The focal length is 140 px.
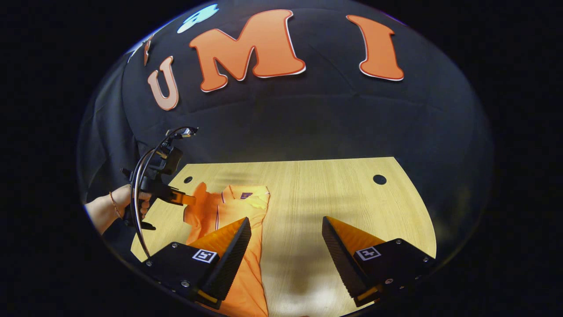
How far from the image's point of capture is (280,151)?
0.585 meters

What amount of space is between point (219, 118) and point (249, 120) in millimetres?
126

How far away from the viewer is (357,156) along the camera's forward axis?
54.8 centimetres

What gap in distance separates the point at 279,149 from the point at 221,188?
306 mm

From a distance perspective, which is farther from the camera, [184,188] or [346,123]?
[184,188]

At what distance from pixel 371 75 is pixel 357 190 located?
42.2 centimetres

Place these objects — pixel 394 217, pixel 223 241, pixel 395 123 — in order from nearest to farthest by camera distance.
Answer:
pixel 223 241, pixel 394 217, pixel 395 123

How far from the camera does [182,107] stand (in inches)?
17.92

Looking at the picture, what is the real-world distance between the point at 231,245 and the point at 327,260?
0.930 ft

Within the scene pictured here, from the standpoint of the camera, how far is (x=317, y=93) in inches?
14.83

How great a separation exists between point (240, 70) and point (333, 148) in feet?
1.533

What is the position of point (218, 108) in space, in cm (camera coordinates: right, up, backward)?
(-24.2, 22.8, -45.6)

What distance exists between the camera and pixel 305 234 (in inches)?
12.63

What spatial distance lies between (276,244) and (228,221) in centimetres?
16.6

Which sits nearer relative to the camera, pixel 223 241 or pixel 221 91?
pixel 223 241

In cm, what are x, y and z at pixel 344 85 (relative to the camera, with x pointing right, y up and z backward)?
(18.8, 26.4, -33.8)

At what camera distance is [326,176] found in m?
0.503

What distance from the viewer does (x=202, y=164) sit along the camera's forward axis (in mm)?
732

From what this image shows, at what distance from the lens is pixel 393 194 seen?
35.4 cm

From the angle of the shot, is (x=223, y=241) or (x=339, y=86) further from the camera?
(x=339, y=86)

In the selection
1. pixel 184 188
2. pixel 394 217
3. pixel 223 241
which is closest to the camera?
pixel 223 241

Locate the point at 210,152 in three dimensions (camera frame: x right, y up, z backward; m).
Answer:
(-0.367, 0.059, -0.649)

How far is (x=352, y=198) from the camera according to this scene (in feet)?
1.284
